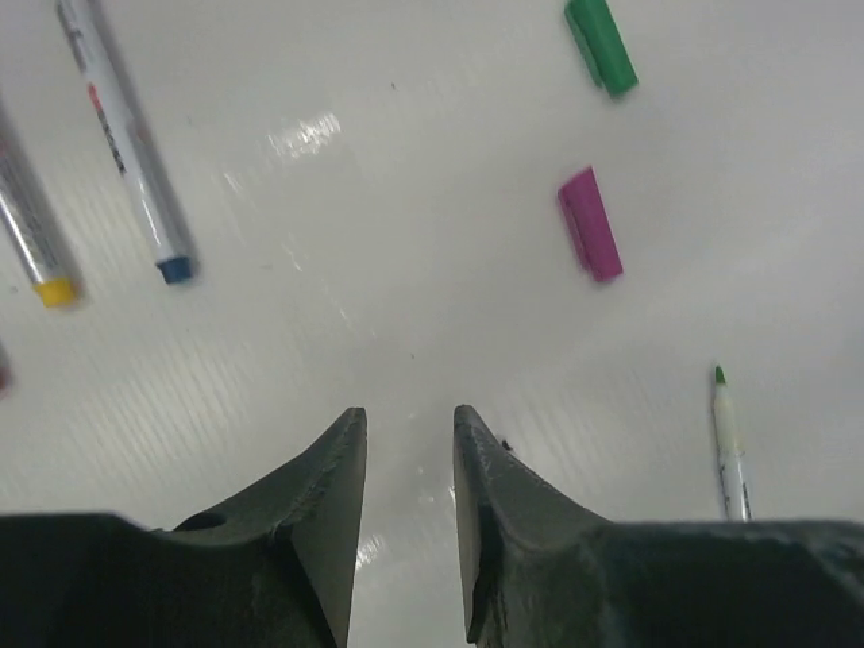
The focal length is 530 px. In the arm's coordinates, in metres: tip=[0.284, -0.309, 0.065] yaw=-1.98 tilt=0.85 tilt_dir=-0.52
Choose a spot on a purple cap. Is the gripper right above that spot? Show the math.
Purple cap: pixel (581, 199)
Where the gripper would land: (399, 396)
Error right in the picture ~ 0.065 m
Error up in the picture ~ 0.073 m
Picture right, in the arm's axes = (cos(yaw), sin(yaw)) = (cos(-1.98), sin(-1.98)) = (-0.398, -0.917)
Picture up, in the arm's axes = (-sin(yaw), cos(yaw)) = (0.917, -0.398)
Move = error right * picture right + error up * picture up = 0.065 * (-0.398, -0.917) + 0.073 * (0.917, -0.398) = (0.041, -0.089) m
New position = tip + move = (0.284, -0.309) + (0.041, -0.089) = (0.325, -0.398) m
Length of the move = sqrt(0.041**2 + (-0.089)**2) = 0.098 m
Lined up (within 0.02 m)? 0.098 >= 0.02, so no
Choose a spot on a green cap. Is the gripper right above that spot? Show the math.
Green cap: pixel (591, 26)
Where the gripper would land: (399, 396)
Error right in the picture ~ 0.069 m
Error up in the picture ~ 0.137 m
Picture right, in the arm's axes = (cos(yaw), sin(yaw)) = (cos(-1.98), sin(-1.98)) = (-0.398, -0.917)
Picture up, in the arm's axes = (-sin(yaw), cos(yaw)) = (0.917, -0.398)
Move = error right * picture right + error up * picture up = 0.069 * (-0.398, -0.917) + 0.137 * (0.917, -0.398) = (0.098, -0.118) m
New position = tip + move = (0.284, -0.309) + (0.098, -0.118) = (0.382, -0.427) m
Length of the move = sqrt(0.098**2 + (-0.118)**2) = 0.153 m
Lined up (within 0.02 m)? 0.153 >= 0.02, so no
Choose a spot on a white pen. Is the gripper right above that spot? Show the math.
White pen: pixel (115, 115)
Where the gripper would land: (399, 396)
Error right in the picture ~ -0.096 m
Error up in the picture ~ 0.096 m
Picture right, in the arm's axes = (cos(yaw), sin(yaw)) = (cos(-1.98), sin(-1.98)) = (-0.398, -0.917)
Picture up, in the arm's axes = (-sin(yaw), cos(yaw)) = (0.917, -0.398)
Move = error right * picture right + error up * picture up = -0.096 * (-0.398, -0.917) + 0.096 * (0.917, -0.398) = (0.126, 0.050) m
New position = tip + move = (0.284, -0.309) + (0.126, 0.050) = (0.410, -0.259) m
Length of the move = sqrt(0.126**2 + 0.050**2) = 0.136 m
Lined up (within 0.02 m)? 0.136 >= 0.02, so no
